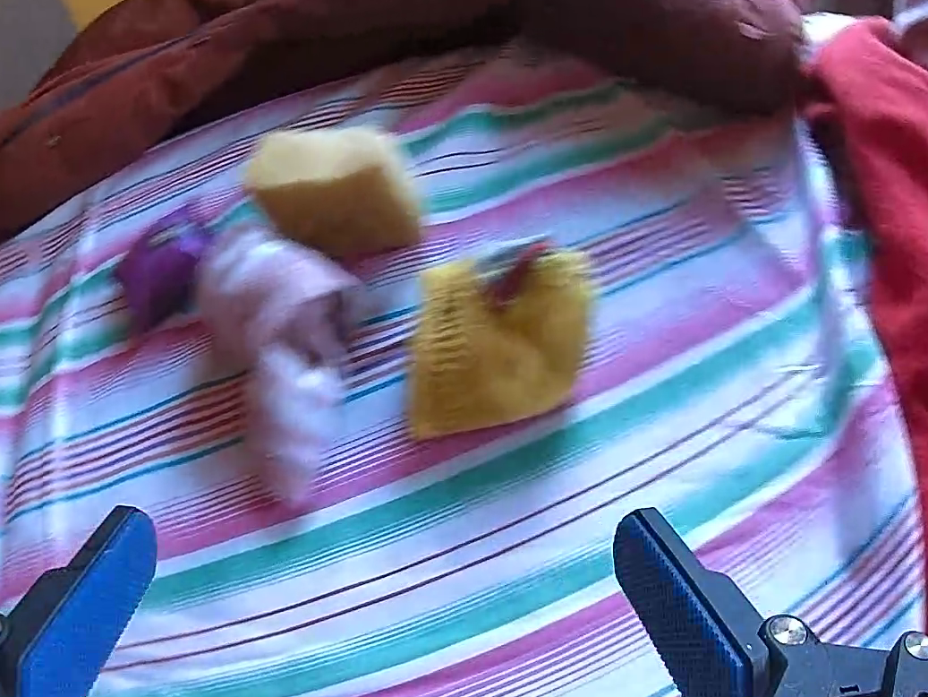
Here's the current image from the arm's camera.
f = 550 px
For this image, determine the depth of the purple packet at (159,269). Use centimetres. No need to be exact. About 24 centimetres
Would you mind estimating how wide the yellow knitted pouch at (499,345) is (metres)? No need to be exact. About 0.06 metres
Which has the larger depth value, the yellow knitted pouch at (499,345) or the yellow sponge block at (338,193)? The yellow sponge block
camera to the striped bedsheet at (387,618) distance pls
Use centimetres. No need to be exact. About 17 centimetres
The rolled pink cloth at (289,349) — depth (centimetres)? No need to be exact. About 19 centimetres
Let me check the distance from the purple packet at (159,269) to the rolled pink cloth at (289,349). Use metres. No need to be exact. About 0.10 metres
